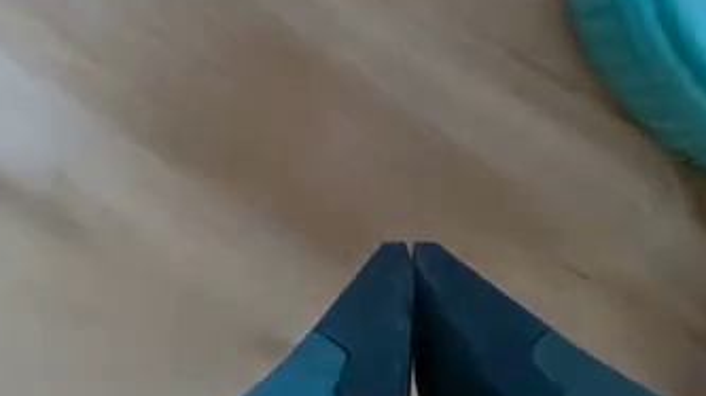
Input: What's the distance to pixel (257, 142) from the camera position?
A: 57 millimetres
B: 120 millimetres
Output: B: 120 millimetres
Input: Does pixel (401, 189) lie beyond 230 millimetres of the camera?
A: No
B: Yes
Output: A: No
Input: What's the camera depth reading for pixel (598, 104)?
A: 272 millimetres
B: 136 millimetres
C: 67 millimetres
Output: B: 136 millimetres
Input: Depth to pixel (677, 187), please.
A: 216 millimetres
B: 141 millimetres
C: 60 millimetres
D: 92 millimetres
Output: B: 141 millimetres
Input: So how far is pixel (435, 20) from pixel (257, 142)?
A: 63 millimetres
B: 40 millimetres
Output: B: 40 millimetres
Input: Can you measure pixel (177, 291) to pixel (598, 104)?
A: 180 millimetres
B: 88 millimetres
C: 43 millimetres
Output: B: 88 millimetres
